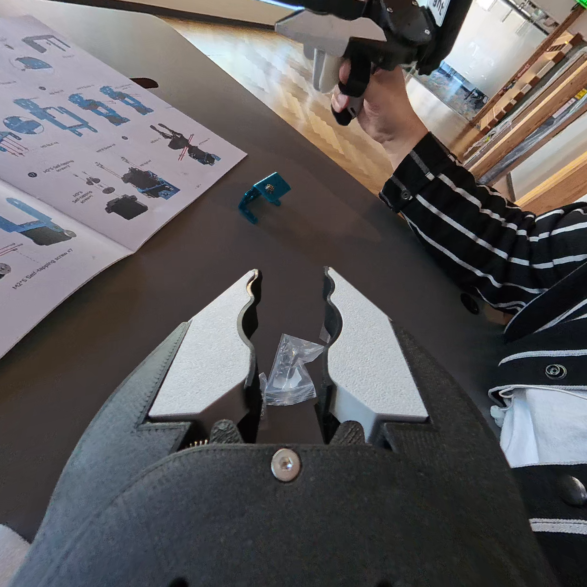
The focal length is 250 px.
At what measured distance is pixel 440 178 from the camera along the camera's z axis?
322 millimetres

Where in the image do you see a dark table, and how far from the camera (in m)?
(178, 286), 0.197 m

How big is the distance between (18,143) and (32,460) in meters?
0.238

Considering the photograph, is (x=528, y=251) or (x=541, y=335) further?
(x=528, y=251)

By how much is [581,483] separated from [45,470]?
0.318m

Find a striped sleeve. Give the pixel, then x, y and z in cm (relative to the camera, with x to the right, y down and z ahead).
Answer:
(470, 228), at (24.0, -8.8, 33.4)

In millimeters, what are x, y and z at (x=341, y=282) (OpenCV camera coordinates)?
(23, -5, 117)

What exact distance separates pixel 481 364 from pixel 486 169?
14.364 ft

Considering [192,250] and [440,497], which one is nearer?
[440,497]

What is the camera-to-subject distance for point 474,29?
476.6 cm

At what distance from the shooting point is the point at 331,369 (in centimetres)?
7.5

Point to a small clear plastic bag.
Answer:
[290, 371]

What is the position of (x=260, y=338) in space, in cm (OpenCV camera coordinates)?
(-2.8, 3.7, 20.4)

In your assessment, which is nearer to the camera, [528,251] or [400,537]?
[400,537]

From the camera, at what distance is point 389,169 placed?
3.211 metres

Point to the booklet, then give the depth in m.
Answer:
(79,143), 0.225 m

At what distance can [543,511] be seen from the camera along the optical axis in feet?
0.551

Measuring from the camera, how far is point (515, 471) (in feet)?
0.634

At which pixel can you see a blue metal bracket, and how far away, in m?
(265, 195), 0.247 m

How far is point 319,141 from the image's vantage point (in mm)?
2821

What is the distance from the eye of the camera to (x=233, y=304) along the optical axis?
10.3 centimetres

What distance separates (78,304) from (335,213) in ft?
0.959
